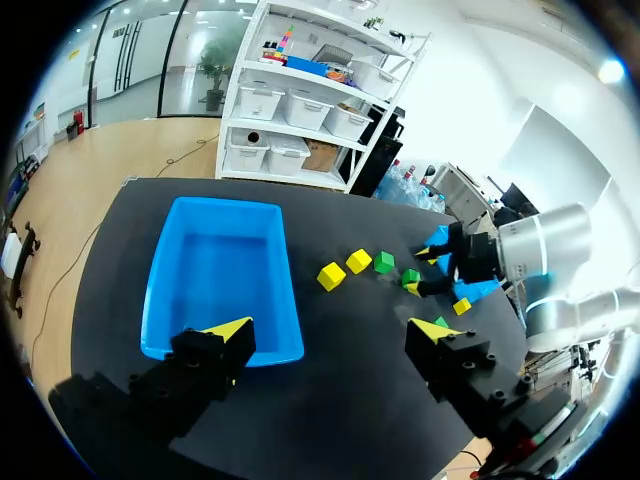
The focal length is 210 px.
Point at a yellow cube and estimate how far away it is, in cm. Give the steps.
Pixel: (332, 275)
Opposite edges: (322, 284), (340, 268)
Span in the image = √((340 − 322)² + (284 − 268)²) = 24 px
True span ≈ 3.9 cm
Depth = focal length × true span / span in the image = 210 × 3.9 / 24 = 34.1 cm
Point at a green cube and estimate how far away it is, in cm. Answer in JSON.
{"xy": [383, 262], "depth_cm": 38.4}
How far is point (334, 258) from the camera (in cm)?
39.6
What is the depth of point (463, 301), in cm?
41.5
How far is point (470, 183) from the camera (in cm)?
213.5
